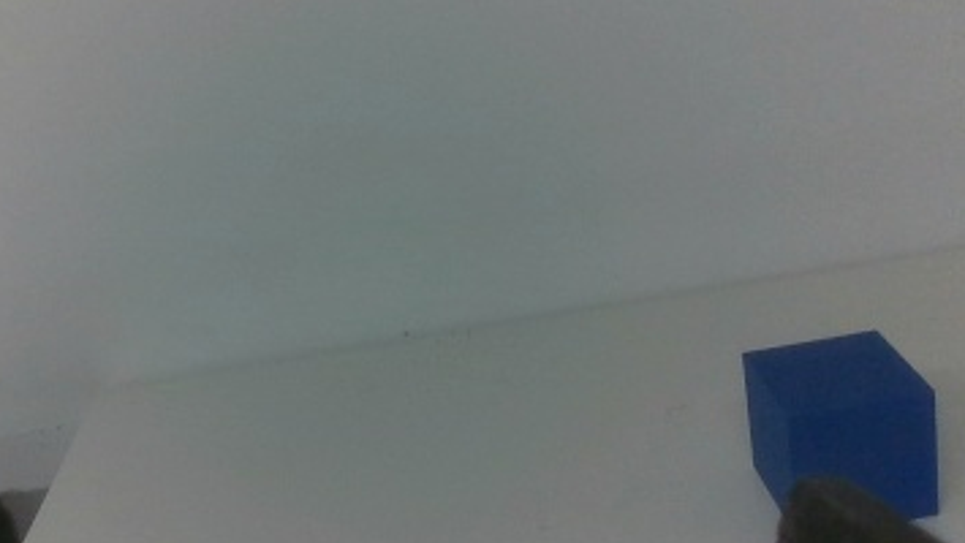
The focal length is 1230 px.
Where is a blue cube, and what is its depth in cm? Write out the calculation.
Position in the image: (841, 422)
Edges: (751, 432), (936, 423)
Size in the image = √((936 − 751)² + (432 − 423)²) = 185 px
Physical size ≈ 6.6 cm
Depth = focal length × physical size ÷ size in the image = 1230 × 6.6 ÷ 185 = 43.9 cm
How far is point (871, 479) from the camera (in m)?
0.434
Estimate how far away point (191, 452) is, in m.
0.600
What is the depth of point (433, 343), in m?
0.655
